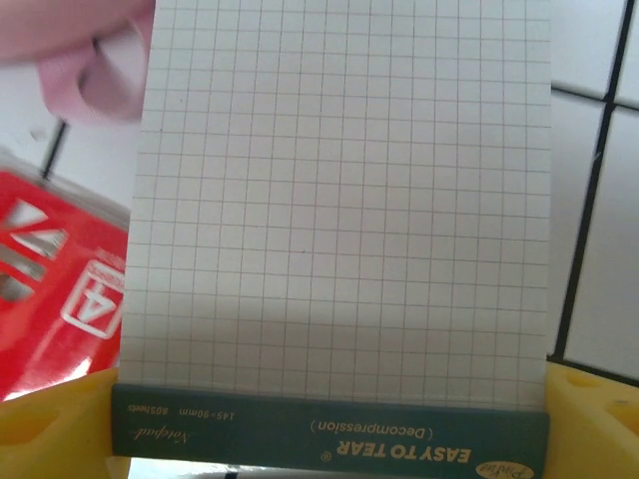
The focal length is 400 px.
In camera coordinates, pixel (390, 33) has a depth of eight centimetres.
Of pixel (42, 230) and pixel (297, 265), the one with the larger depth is pixel (42, 230).
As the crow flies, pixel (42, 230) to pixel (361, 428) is thirteen centimetres.
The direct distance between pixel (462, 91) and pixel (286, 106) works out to three centimetres.
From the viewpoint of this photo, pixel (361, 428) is seven centimetres away.
